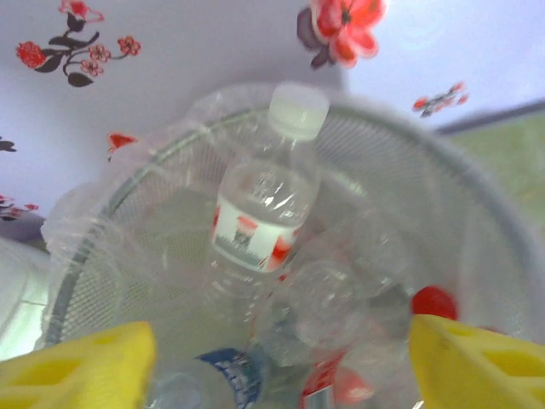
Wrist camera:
Direction to move the gripper sideways, toward the liner at pixel <103, 197>: left.
Since the liner at pixel <103, 197> won't move, the white-capped bottle at pixel <264, 213> must go to the left in the image to meet it.
